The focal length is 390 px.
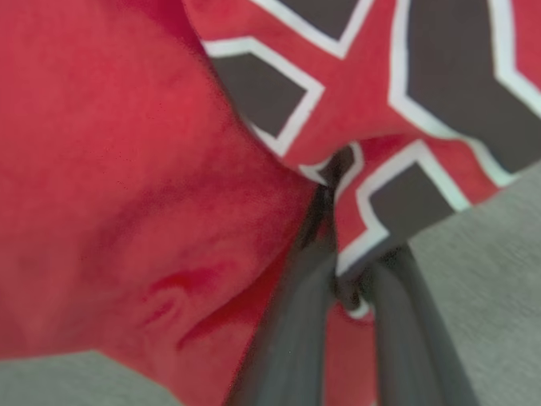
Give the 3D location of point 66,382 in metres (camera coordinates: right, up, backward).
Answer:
(-0.064, -0.057, -0.141)

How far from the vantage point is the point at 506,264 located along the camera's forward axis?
0.423ft

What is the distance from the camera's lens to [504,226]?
0.125 meters

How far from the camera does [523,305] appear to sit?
13.6 cm

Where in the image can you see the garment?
(33, 123)

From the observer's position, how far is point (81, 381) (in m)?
0.141

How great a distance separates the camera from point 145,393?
0.142 metres

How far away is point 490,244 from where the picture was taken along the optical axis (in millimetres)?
126

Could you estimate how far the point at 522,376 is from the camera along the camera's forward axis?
14.7 centimetres

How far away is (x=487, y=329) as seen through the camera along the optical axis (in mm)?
137

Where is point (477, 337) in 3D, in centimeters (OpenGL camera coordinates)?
(7.6, -5.0, -13.8)
